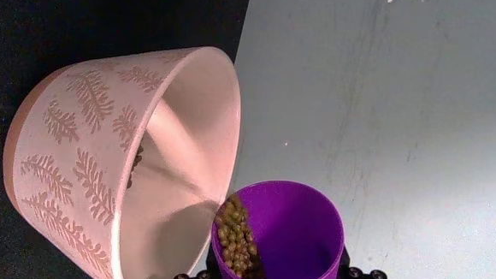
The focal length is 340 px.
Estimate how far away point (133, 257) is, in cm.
18.8
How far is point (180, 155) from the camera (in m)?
0.239
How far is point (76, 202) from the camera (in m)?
0.126
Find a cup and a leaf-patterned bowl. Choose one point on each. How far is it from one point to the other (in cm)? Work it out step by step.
Cup: at (296, 224), depth ≈ 15.7 cm
Leaf-patterned bowl: at (170, 102), depth ≈ 22.2 cm
Offset across the image ≈ 9.7 cm
Depth offset = 22.2 - 15.7 = 6.5 cm
Straight-line distance = √(offset across the image² + depth offset²) = √(9.7² + 6.5²) = 11.7 cm
